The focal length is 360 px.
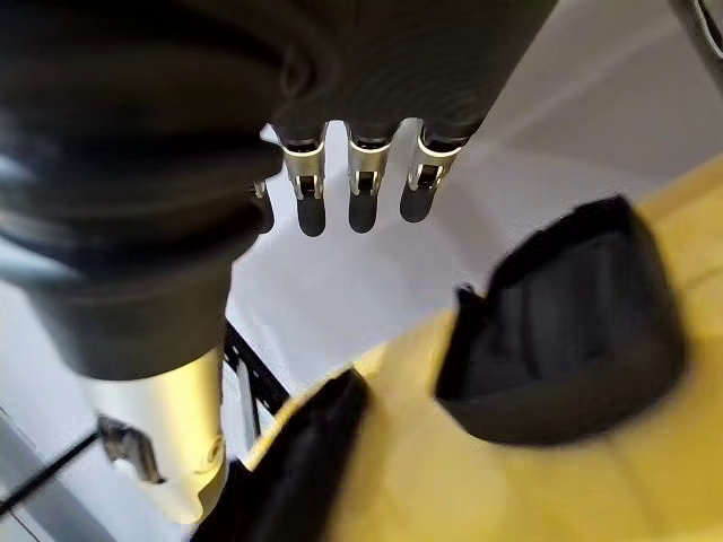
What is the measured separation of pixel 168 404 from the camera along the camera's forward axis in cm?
9.8

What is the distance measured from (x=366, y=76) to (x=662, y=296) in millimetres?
261

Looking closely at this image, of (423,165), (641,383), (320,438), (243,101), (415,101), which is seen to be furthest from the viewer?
(320,438)

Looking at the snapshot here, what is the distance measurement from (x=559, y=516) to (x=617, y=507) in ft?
0.095

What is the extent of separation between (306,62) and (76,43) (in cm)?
3.4

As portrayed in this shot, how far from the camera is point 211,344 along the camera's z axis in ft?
0.304

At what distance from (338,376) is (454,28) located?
411 mm

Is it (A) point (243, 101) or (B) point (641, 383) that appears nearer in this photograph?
(A) point (243, 101)

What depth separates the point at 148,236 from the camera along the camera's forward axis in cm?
6.2

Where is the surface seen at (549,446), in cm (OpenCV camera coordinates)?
(13.2, 10.2, 23.0)

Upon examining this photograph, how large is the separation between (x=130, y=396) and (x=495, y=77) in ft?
0.379

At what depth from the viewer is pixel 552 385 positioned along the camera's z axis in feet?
0.716

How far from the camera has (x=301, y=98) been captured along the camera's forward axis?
73 millimetres

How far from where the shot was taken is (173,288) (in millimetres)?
70

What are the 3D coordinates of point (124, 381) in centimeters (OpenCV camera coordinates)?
(-5.5, 2.3, 8.9)

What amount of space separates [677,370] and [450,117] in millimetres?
224

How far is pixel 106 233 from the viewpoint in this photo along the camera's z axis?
60 mm

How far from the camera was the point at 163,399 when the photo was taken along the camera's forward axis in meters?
0.095

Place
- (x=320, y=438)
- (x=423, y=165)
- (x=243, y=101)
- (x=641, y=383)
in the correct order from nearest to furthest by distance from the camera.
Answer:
(x=243, y=101) → (x=423, y=165) → (x=641, y=383) → (x=320, y=438)

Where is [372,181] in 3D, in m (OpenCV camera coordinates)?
(0.013, -0.052, 0.172)

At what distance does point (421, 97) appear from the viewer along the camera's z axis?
3.16 inches

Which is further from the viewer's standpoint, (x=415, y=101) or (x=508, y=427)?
(x=508, y=427)
